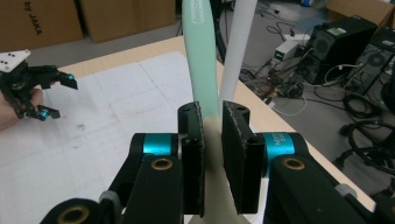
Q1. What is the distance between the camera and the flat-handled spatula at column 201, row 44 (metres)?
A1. 0.147 metres

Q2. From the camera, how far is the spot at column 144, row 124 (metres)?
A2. 0.559 metres

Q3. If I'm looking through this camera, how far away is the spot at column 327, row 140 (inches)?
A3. 56.7 inches

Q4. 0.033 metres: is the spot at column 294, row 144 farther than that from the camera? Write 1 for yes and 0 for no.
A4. 1

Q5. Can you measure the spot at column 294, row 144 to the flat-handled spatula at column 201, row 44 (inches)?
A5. 3.4 inches

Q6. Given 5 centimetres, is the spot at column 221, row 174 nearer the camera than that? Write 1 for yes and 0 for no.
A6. 0

